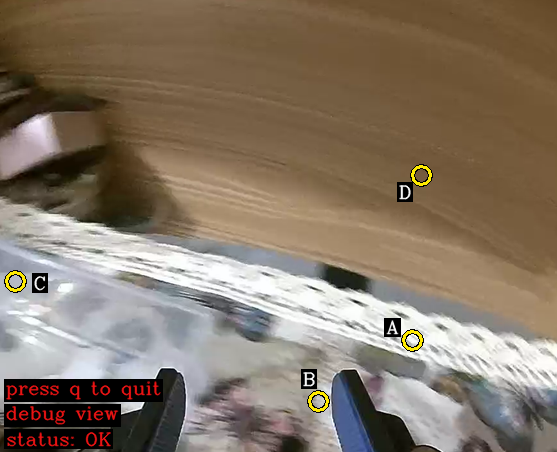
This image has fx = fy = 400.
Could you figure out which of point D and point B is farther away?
point D
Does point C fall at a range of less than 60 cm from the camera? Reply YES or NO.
YES
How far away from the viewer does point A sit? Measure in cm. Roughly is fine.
26
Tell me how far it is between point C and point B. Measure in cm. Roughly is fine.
24
